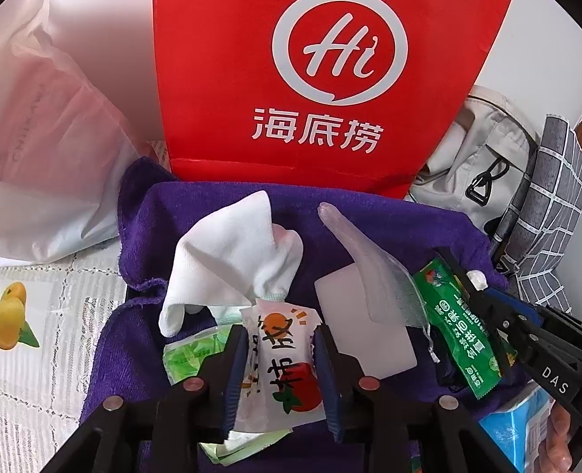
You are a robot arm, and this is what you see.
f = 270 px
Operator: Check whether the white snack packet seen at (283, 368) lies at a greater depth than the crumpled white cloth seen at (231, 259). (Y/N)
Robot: N
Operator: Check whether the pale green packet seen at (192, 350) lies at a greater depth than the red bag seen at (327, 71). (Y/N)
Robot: N
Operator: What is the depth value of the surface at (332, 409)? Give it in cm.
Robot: 7.0 cm
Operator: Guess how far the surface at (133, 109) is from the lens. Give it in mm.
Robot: 236 mm
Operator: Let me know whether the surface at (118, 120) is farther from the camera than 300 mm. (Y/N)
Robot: N
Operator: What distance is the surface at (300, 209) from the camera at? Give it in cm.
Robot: 22.5 cm
